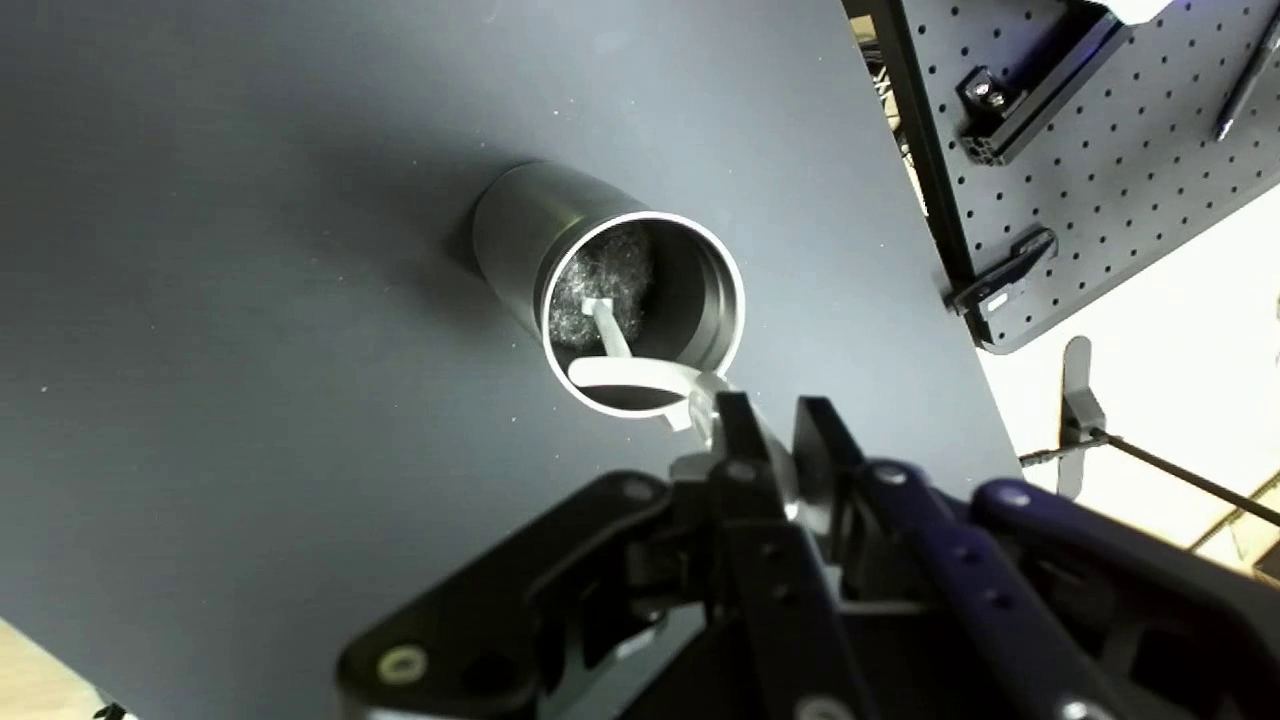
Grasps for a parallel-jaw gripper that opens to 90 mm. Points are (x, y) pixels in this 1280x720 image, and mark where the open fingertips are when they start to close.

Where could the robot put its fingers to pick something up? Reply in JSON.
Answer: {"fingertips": [[986, 247], [1010, 308]]}

